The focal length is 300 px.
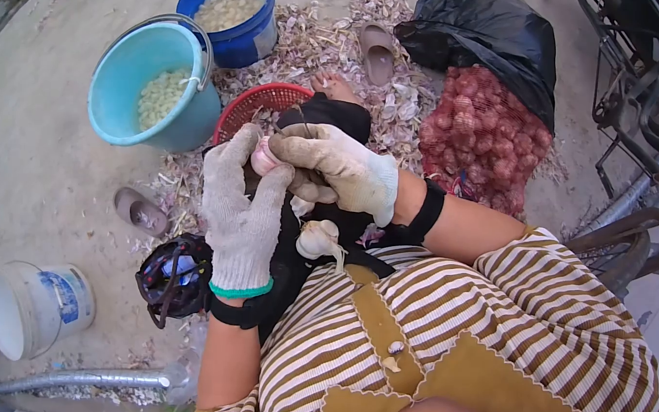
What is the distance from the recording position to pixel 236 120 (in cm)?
78.2

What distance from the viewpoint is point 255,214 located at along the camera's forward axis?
0.826ft

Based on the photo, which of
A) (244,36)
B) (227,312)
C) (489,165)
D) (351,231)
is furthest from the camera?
(489,165)

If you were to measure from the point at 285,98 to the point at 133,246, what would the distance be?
65.5 cm

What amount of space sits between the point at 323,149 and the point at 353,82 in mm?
673

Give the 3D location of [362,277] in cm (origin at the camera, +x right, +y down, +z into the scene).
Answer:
(4.0, 8.1, 33.6)

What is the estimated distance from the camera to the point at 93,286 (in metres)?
0.771

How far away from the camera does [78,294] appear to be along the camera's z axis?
0.697m

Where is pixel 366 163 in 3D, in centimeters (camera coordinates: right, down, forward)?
(3.5, -3.9, 27.6)

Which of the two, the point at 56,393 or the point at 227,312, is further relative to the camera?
the point at 56,393

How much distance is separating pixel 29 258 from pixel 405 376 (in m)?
1.381

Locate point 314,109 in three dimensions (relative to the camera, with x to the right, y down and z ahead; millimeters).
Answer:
(-21, -159, 475)

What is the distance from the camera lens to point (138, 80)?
67.5 centimetres

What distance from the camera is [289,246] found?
1.297 ft

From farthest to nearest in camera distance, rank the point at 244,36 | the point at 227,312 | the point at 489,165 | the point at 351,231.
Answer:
the point at 489,165
the point at 244,36
the point at 351,231
the point at 227,312

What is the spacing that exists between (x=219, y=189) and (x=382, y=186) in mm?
149

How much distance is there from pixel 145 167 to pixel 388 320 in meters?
0.886

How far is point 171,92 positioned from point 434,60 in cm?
76.9

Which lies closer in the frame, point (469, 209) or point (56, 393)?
point (469, 209)

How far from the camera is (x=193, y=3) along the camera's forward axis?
2.055 ft

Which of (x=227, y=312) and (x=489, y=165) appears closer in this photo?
(x=227, y=312)

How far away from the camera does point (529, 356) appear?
0.141m

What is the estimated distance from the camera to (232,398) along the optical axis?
25.9 cm
